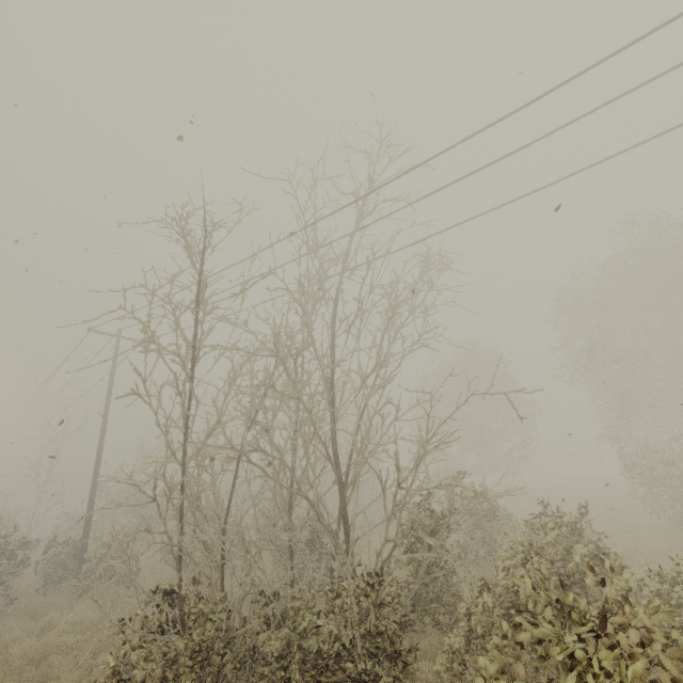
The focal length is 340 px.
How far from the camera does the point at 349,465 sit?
8609 mm

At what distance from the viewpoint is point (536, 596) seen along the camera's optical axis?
6.13 metres

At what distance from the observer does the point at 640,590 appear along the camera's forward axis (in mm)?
6410

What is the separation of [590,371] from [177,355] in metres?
23.8

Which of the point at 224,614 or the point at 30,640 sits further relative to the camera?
the point at 30,640

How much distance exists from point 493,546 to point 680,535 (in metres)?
9.21

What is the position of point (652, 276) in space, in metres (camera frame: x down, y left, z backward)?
(-4.13, -19.90, -21.84)

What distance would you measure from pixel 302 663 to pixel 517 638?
5060 mm

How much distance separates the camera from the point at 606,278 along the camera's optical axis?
2586 centimetres

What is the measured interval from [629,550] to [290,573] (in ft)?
48.0

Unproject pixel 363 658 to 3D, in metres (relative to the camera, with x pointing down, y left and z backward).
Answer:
(5.72, -0.39, -6.15)

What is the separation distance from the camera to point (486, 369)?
33.5 metres

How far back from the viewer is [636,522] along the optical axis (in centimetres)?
1662

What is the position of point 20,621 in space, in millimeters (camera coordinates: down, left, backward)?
(9959, 11401, -12141)

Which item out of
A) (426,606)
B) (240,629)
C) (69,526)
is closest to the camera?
(240,629)

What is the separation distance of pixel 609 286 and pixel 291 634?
26.7m

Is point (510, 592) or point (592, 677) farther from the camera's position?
point (510, 592)

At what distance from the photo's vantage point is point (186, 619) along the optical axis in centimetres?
626

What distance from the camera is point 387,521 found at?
6.32 m

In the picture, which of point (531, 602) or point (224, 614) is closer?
point (531, 602)

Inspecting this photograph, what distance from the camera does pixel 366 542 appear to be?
1788cm

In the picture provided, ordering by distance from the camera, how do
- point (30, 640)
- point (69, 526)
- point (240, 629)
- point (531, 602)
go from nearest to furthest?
point (531, 602)
point (240, 629)
point (30, 640)
point (69, 526)

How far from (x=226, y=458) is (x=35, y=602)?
12.7 m
